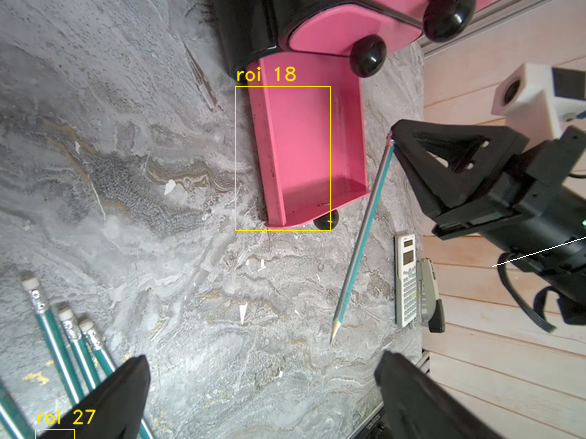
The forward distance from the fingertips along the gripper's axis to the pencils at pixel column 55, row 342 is 0.038m.
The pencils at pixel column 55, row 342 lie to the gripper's left.
